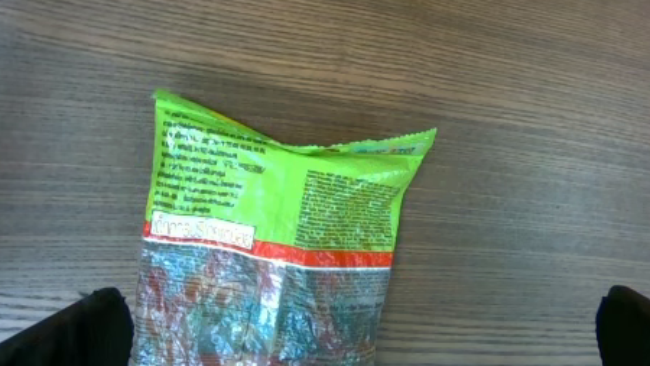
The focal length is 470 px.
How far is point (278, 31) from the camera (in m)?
0.255
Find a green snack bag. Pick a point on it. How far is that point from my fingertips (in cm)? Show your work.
Where the fingertips would meet: at (362, 313), depth: about 9.5 cm
Green snack bag: at (270, 219), depth: about 22.9 cm
Ahead = object depth - fingertip depth = 22.9 - 9.5 = 13.4 cm
Right of the fingertips: about -4.6 cm
Down from the fingertips: about 0.1 cm
Straight-line distance = sqrt(ahead^2 + right^2 + down^2) = sqrt(13.4^2 + (-4.6)^2 + 0.1^2) = 14.2 cm
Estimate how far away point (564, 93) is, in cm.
30.4
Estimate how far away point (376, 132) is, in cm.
27.2
